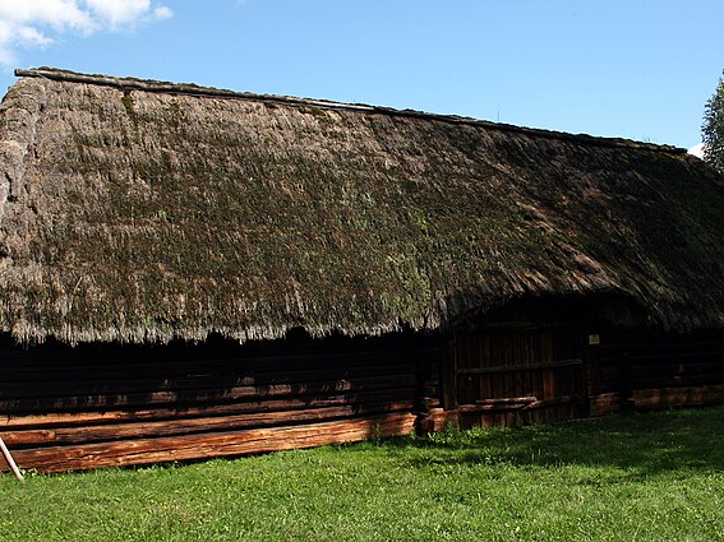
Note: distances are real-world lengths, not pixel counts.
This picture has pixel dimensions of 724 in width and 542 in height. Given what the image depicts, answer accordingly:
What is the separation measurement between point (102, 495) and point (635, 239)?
33.4ft

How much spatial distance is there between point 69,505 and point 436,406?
569 centimetres

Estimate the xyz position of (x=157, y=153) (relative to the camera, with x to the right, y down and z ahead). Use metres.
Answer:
(-3.12, -1.80, 11.65)

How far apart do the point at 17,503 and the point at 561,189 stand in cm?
1090

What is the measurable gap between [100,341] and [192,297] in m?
1.22

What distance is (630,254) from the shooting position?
13.2m

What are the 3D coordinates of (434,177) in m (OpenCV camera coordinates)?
(1.31, -1.67, 13.46)

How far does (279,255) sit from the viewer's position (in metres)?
10.6

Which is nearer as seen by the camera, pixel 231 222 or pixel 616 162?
pixel 231 222

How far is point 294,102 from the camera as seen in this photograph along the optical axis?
14.4 m

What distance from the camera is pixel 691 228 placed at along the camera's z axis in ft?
49.1

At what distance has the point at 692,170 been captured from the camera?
1804cm

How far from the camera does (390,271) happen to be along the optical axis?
11.0 m

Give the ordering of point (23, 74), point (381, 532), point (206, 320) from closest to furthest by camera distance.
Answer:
point (381, 532) → point (206, 320) → point (23, 74)

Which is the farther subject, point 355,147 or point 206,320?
point 355,147

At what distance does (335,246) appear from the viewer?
438 inches

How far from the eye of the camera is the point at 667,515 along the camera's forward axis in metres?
6.40

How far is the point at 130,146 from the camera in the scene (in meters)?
11.6

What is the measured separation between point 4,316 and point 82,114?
4373 mm

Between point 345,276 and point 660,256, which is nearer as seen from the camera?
point 345,276

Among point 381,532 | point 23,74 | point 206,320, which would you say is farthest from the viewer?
point 23,74

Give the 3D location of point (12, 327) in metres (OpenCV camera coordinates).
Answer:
(-3.90, 0.63, 8.59)

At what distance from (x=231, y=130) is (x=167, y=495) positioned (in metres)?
6.82
